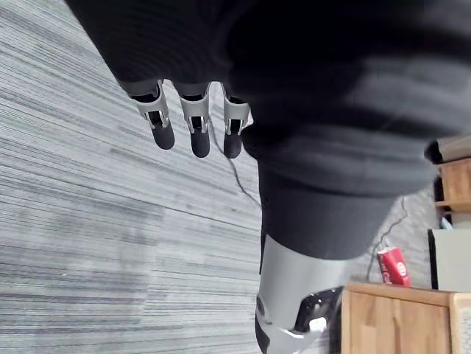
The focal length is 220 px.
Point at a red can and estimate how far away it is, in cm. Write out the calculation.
Position in the image: (394, 268)
Endpoints: (380, 271), (404, 265)
Apparent span = sqrt((404 - 380)**2 + (271 - 265)**2) = 25 px
Real span ~ 14.5 cm
Depth = focal length * real span / apparent span = 220 * 14.5 / 25 = 127.6 cm
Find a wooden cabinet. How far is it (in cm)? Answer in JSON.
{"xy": [398, 321], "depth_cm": 82.0}
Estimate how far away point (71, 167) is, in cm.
51.6
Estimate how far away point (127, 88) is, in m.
0.105
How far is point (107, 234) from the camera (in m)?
0.540
